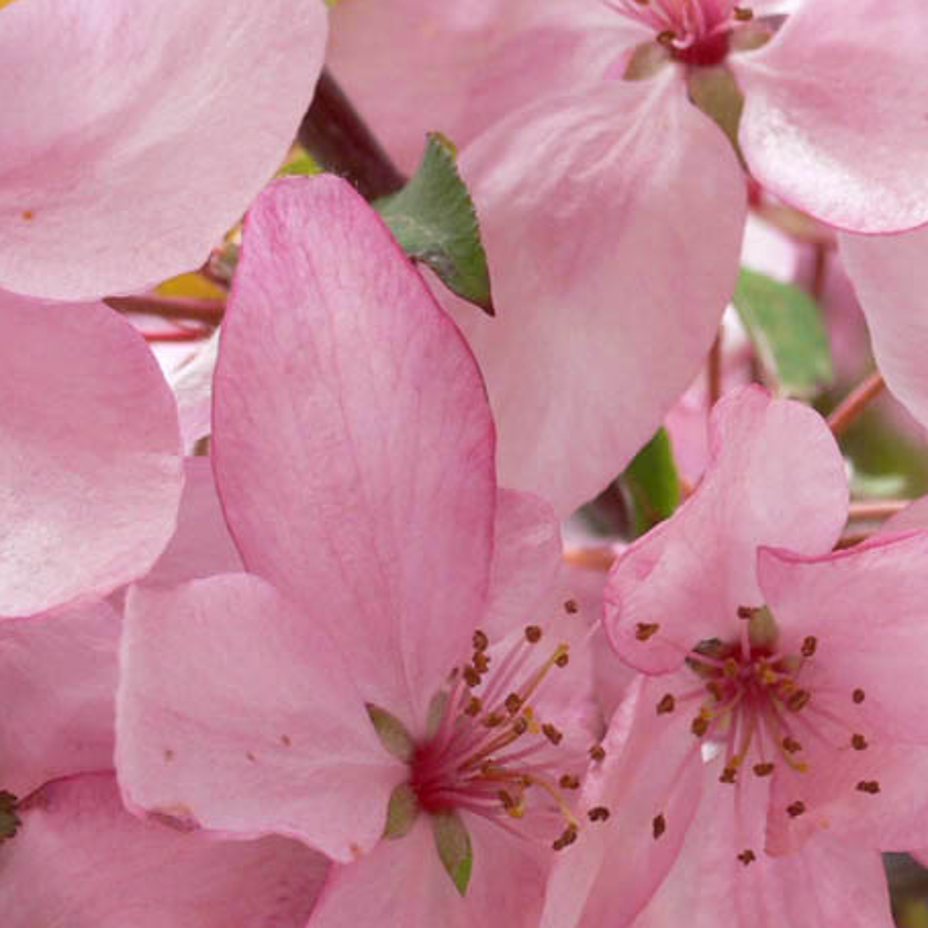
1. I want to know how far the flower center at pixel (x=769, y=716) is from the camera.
I'd estimate 15.9 cm.
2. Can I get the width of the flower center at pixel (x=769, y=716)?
roughly 1.2 cm
